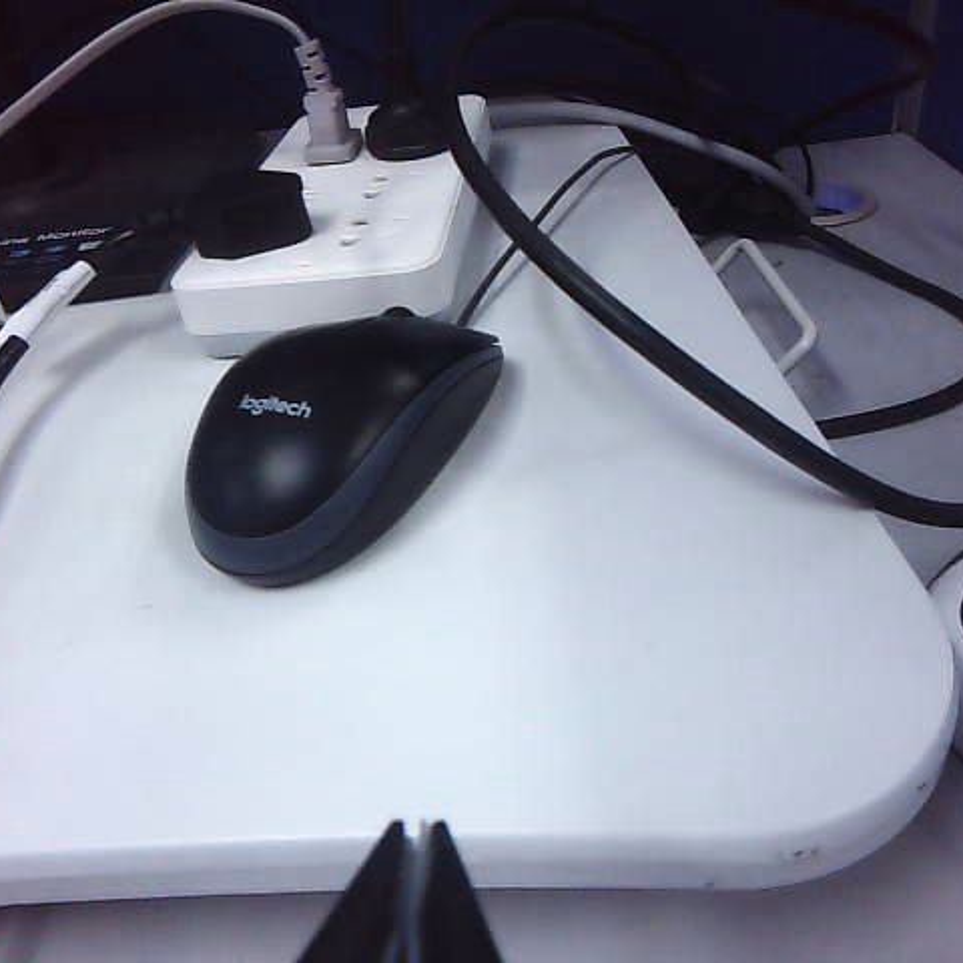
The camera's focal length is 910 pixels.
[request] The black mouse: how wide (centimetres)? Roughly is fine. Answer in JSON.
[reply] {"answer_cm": 6}
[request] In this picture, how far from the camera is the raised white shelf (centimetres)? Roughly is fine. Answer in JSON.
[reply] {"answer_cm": 19}
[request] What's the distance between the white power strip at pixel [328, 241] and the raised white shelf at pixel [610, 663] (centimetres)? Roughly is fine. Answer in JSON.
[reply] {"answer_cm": 18}
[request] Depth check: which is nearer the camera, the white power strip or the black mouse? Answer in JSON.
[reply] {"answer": "black mouse"}
